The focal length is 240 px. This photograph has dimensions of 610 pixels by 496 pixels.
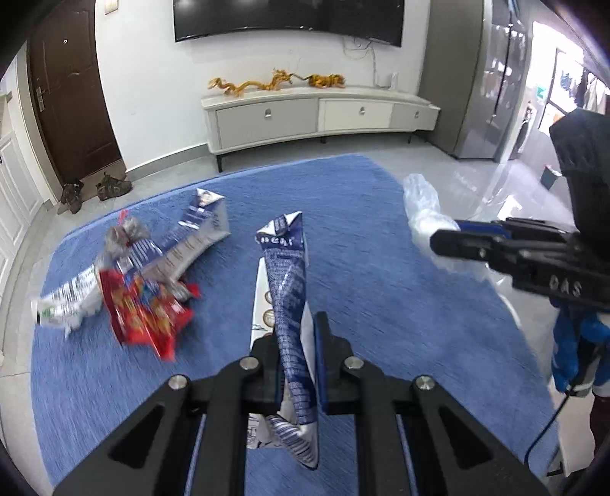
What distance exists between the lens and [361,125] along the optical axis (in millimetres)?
1360

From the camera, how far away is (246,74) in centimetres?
105.4

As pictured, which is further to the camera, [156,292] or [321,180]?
[321,180]

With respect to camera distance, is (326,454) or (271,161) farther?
(271,161)

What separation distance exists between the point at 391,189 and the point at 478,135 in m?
2.007

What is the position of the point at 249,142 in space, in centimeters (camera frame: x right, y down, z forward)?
(-28.7, -62.7, 116.0)

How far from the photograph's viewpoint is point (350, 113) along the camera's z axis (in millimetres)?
1259

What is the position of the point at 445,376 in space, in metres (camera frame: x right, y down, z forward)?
(0.126, 0.105, 0.157)

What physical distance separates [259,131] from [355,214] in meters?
1.097

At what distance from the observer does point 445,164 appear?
146.4 cm

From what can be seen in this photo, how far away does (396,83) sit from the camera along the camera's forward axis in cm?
142.1

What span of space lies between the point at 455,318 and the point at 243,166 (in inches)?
51.12

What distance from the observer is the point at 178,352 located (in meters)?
0.168

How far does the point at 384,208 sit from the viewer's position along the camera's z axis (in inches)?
11.66

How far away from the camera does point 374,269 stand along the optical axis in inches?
9.11

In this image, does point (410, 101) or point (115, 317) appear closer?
point (115, 317)

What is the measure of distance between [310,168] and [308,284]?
21.4cm

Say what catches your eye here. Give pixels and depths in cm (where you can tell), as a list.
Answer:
- long white TV cabinet (316, 114): 118.8 cm
- white wrapper (64, 301)
- red snack wrapper (145, 309): 14.4 cm
- grey crumpled scrap (126, 232): 17.4 cm
- blue rug (362, 237): 26.0 cm
